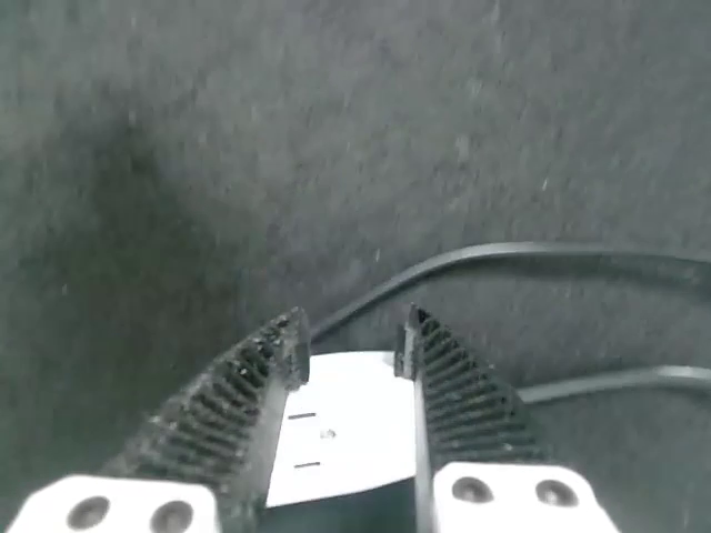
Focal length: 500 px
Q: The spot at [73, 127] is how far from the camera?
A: From the look of it, the spot at [73, 127] is 135 mm from the camera.
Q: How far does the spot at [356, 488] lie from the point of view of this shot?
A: In camera coordinates, the spot at [356, 488] has a depth of 136 mm.
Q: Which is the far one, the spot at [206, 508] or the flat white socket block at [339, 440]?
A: Comparing the flat white socket block at [339, 440] and the spot at [206, 508], the more distant object is the flat white socket block at [339, 440].
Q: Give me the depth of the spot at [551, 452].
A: The estimated depth of the spot at [551, 452] from the camera is 85 mm.
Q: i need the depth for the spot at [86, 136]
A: In this image, the depth of the spot at [86, 136] is roughly 136 mm.
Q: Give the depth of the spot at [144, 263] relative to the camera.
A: The distance between the lens and the spot at [144, 263] is 136 mm.
